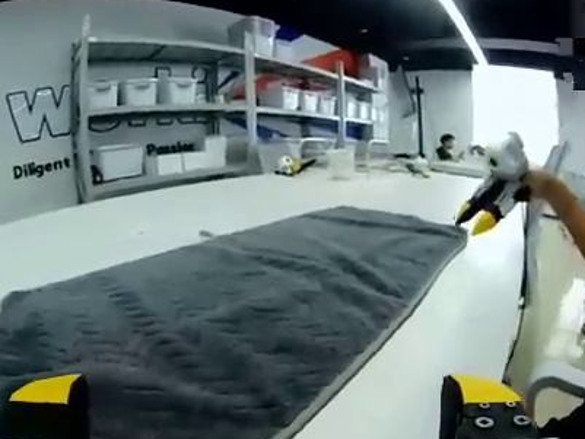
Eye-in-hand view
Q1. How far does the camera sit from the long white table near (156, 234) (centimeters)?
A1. 54.0 cm

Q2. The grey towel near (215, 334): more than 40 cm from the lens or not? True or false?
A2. false

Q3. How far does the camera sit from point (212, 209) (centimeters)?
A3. 75.0 cm

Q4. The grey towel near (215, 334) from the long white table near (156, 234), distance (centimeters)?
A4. 36.4 cm

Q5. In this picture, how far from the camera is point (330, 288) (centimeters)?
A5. 32.7 cm

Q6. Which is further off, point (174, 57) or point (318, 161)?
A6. point (174, 57)

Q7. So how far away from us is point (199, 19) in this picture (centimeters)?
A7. 278.8 cm

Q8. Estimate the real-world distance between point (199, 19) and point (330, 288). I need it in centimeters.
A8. 352.1 cm

